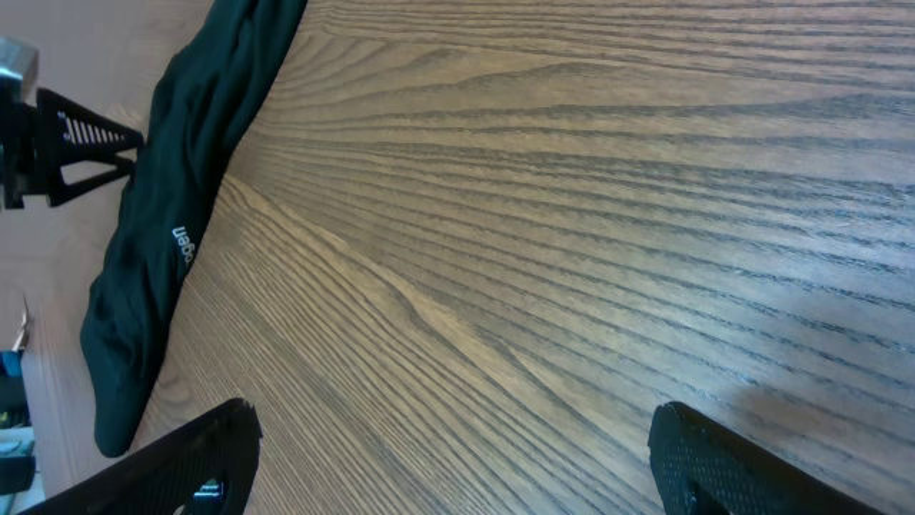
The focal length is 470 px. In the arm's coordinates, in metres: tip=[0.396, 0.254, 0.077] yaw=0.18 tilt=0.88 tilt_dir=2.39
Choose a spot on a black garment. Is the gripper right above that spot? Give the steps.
Black garment: pixel (220, 73)
Spot straight below the gripper: (598, 403)
Offset right in the picture ≈ -0.293 m
Offset up in the picture ≈ 0.245 m
Picture right, in the arm's axes = (cos(yaw), sin(yaw)) = (cos(0.18), sin(0.18)) = (0.984, 0.179)
Picture up, in the arm's axes = (-sin(yaw), cos(yaw)) = (-0.179, 0.984)
Move = offset right × picture right + offset up × picture up = -0.293 × (0.984, 0.179) + 0.245 × (-0.179, 0.984) = (-0.332, 0.189) m
New position = tip + move = (0.396, 0.254) + (-0.332, 0.189) = (0.064, 0.443) m
Length of the move = √((-0.332)² + 0.189²) = 0.382 m
Lined up (within 0.02 m)? 0.382 ≥ 0.02, so no
